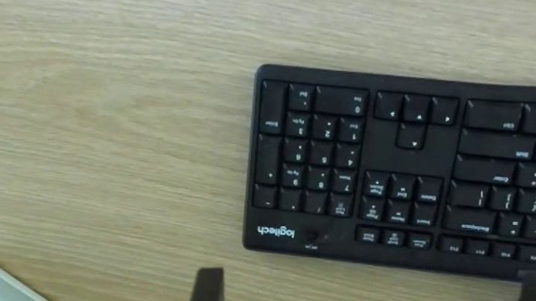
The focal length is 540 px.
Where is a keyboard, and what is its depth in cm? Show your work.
Position in the image: (449, 176)
Endpoints: (493, 277), (511, 86)
Apparent span = √((511 − 493)² + (277 − 86)²) = 192 px
Physical span ≈ 14.2 cm
Depth = focal length × physical span / apparent span = 540 × 14.2 / 192 = 39.9 cm
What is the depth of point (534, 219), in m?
0.396
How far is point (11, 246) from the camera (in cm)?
47.1
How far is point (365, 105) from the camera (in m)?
0.381
